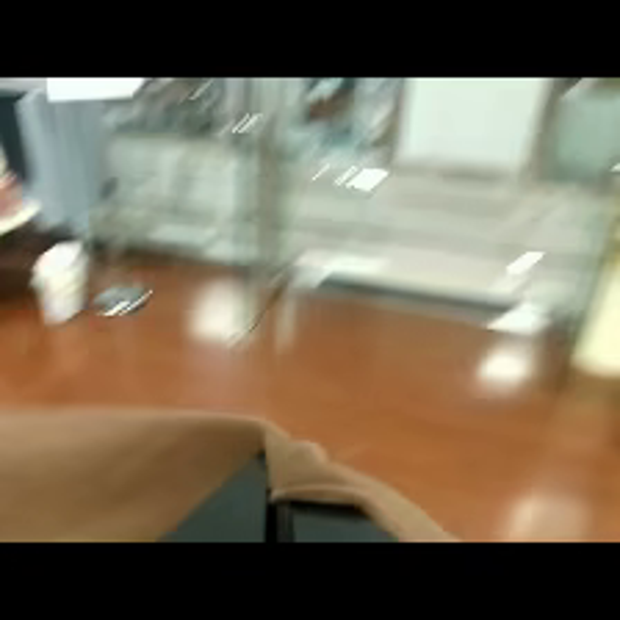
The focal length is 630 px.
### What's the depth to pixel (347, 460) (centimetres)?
103.9 cm

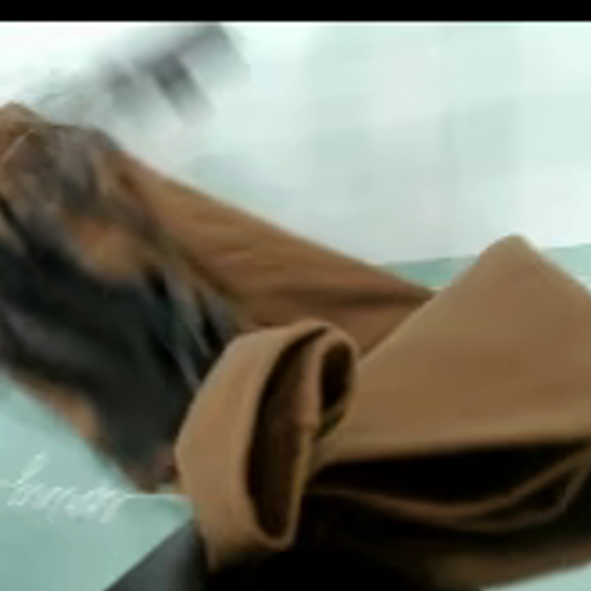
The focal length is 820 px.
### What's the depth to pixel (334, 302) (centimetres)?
43.2 cm

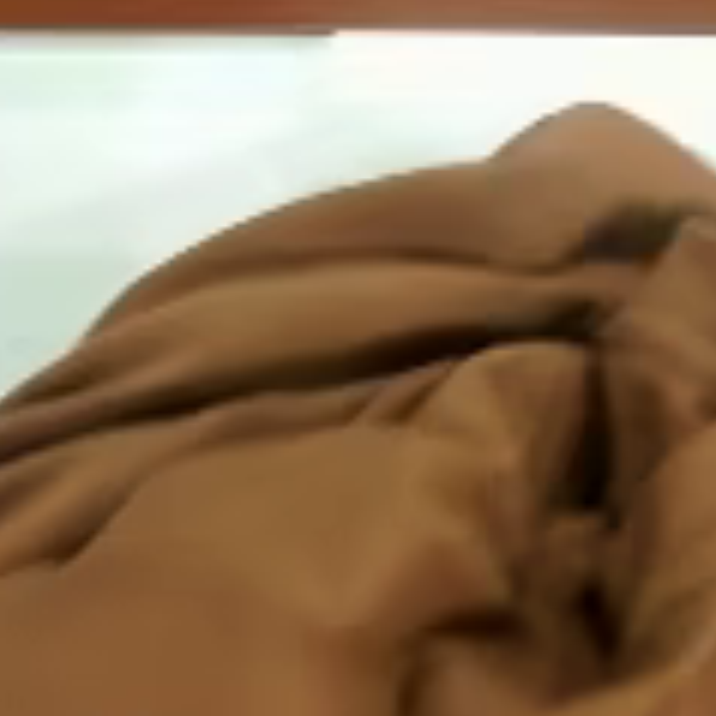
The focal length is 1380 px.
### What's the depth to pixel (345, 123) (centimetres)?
38.5 cm

